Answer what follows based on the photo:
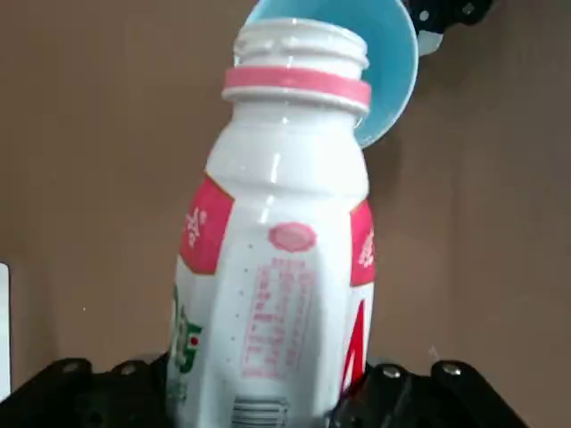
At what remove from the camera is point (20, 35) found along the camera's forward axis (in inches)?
9.77

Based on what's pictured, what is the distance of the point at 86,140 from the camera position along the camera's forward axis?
250 mm

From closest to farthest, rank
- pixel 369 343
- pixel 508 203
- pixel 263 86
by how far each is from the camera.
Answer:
pixel 263 86 → pixel 508 203 → pixel 369 343

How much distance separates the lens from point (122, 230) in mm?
253

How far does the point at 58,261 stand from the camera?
26.3 cm

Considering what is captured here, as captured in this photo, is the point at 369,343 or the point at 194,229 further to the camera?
the point at 369,343

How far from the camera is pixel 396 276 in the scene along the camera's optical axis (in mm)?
231

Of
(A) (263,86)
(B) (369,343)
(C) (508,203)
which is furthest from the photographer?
(B) (369,343)

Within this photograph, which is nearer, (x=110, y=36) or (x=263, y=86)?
(x=263, y=86)

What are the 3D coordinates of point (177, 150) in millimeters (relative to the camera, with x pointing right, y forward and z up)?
(-77, 242, 48)

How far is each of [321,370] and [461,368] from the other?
1.73 inches

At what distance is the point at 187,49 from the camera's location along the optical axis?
0.23 m

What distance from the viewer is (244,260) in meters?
0.08

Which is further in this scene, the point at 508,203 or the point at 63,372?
the point at 508,203

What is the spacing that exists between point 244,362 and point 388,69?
0.13 meters

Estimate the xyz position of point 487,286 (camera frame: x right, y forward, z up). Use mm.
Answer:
(131, 225, -44)

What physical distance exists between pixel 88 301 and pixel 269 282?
0.778 feet

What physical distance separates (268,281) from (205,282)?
0.051 feet

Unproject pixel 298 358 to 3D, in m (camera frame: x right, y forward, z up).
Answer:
(0.003, 0.086, -0.035)

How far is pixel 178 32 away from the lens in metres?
0.23

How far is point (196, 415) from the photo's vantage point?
8.7 centimetres

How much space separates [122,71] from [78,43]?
0.04 metres

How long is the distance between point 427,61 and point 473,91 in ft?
0.11
